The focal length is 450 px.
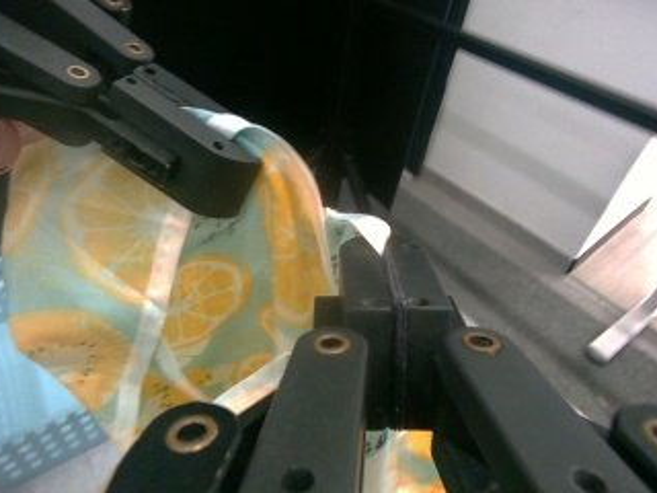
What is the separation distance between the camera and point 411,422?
78 mm

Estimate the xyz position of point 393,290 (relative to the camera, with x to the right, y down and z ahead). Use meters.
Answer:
(0.012, 0.008, 0.083)

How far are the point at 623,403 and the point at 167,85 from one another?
154.1 cm

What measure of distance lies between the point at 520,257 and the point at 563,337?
14.78 inches

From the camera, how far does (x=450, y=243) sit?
1.735 m

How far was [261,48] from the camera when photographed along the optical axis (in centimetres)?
128.9

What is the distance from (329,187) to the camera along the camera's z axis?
1730 millimetres

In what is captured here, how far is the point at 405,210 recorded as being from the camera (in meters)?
1.866

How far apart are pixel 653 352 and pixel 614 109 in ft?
3.291

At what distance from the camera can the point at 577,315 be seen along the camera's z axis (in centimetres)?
152.0

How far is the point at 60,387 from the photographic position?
1.480ft

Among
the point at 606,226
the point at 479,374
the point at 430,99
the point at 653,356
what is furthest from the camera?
the point at 430,99

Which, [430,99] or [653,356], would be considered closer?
[653,356]

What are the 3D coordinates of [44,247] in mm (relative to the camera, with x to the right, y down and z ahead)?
(-97, 0, 154)

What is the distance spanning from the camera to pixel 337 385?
5.9cm

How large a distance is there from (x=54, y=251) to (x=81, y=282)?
1.4cm

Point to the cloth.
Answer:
(202, 288)

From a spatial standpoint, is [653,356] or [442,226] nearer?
[653,356]
